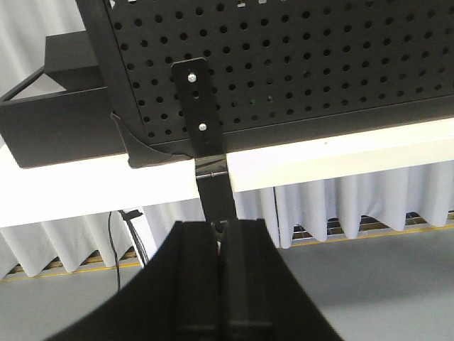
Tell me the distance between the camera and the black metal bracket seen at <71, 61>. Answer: roughly 13.5 inches
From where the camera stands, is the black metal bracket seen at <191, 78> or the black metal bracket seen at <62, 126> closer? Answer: the black metal bracket seen at <191, 78>
